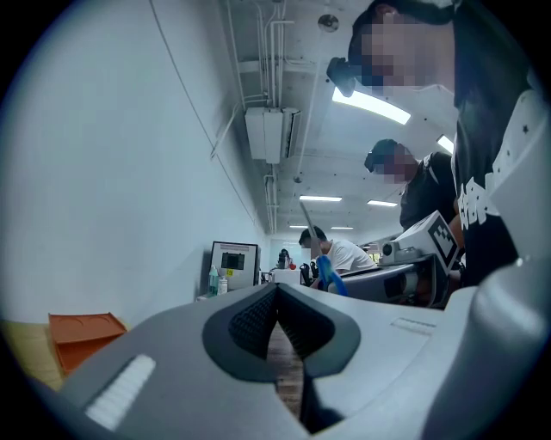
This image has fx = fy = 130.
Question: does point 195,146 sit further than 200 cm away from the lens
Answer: no

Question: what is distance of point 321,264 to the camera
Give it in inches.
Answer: Somewhere near 5.3 in.

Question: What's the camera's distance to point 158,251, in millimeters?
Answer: Depth: 613 mm.

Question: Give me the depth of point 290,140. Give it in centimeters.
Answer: Looks like 185.3 cm.

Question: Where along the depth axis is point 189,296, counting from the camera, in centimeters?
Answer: I'd estimate 86.3 cm.

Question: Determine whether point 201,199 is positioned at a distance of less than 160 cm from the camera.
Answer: yes

